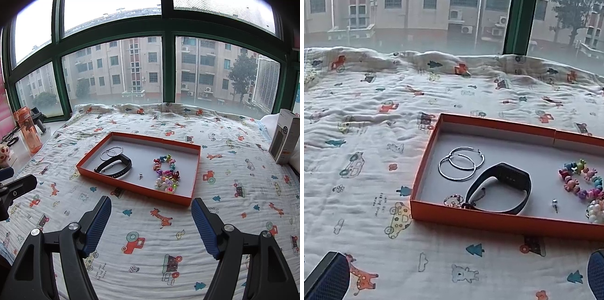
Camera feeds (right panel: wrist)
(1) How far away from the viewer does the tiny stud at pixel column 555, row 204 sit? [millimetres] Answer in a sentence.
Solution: Relative to the camera, the tiny stud at pixel column 555, row 204 sits at a depth of 344 mm.
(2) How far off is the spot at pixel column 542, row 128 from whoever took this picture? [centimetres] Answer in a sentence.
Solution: In this image, the depth of the spot at pixel column 542, row 128 is roughly 44.2 cm.
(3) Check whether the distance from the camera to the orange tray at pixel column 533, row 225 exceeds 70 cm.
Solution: No.
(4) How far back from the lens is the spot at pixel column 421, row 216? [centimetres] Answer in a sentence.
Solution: Looking through the camera, the spot at pixel column 421, row 216 is about 30.9 cm away.
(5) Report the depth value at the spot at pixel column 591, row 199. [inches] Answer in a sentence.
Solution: The spot at pixel column 591, row 199 sits 14.0 in from the camera.
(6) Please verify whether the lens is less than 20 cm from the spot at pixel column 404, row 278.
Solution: No.
